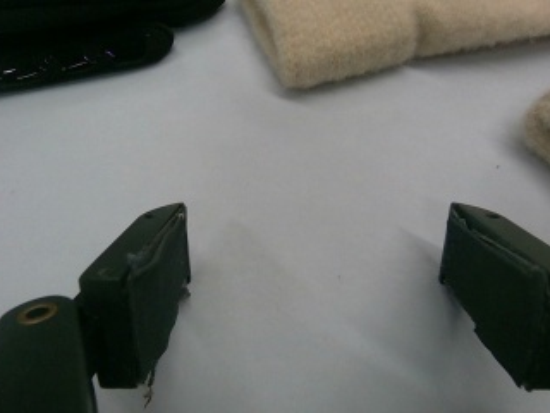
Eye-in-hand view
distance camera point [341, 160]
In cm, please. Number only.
12.5
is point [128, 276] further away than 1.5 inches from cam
Yes
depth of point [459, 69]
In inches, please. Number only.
5.7
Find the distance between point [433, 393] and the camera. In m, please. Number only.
0.091
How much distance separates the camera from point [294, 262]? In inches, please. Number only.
4.3
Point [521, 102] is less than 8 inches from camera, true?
Yes
